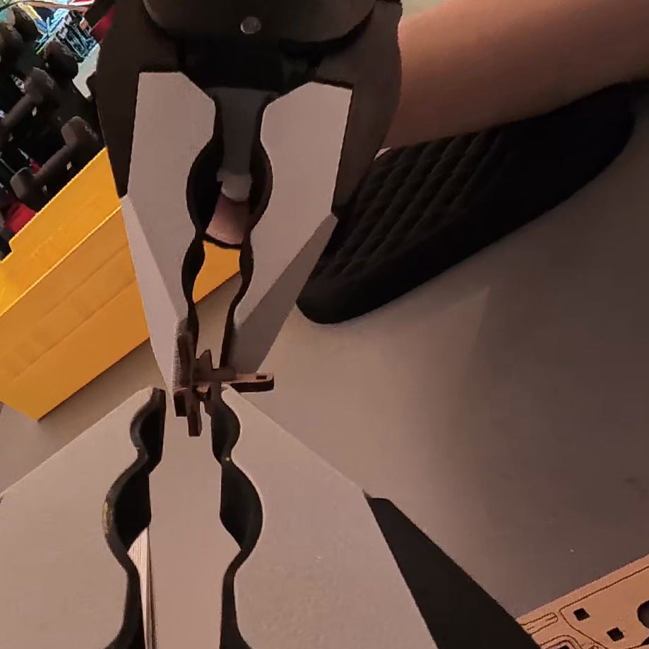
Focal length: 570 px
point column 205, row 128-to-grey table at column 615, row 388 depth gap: 6 centimetres
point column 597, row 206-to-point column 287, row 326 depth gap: 7 centimetres
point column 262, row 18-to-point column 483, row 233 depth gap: 14 centimetres
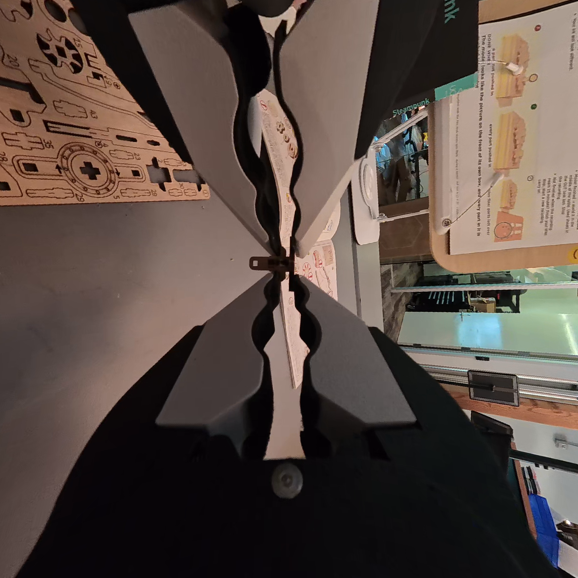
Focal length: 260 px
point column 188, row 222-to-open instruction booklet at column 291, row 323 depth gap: 10 centimetres
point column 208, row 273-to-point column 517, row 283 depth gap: 312 centimetres
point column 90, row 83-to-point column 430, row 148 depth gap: 25 centimetres
